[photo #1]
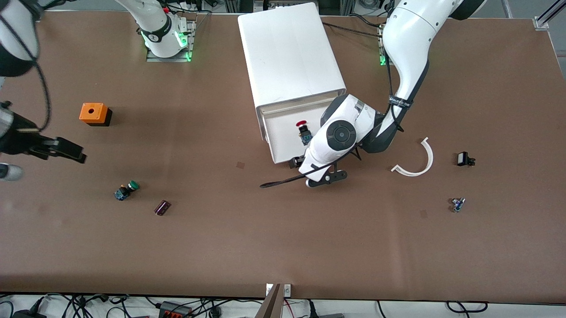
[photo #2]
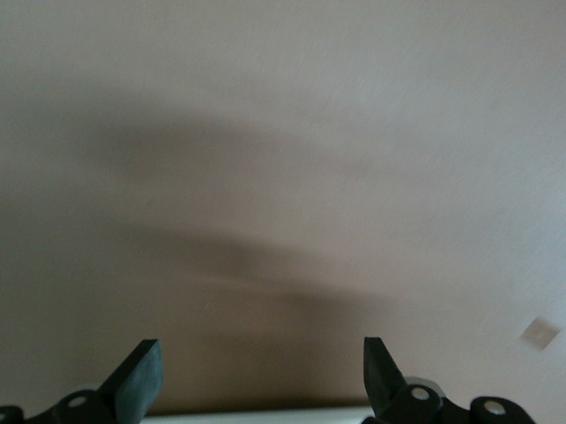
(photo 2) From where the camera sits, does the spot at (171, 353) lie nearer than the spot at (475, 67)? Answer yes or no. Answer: no
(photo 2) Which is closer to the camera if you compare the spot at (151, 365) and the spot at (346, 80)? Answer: the spot at (151, 365)
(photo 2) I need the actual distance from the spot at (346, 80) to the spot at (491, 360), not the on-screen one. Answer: About 26.0 cm apart.
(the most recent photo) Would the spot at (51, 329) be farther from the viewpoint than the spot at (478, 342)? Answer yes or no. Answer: no
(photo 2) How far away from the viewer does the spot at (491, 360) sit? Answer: Looks like 28.9 cm.
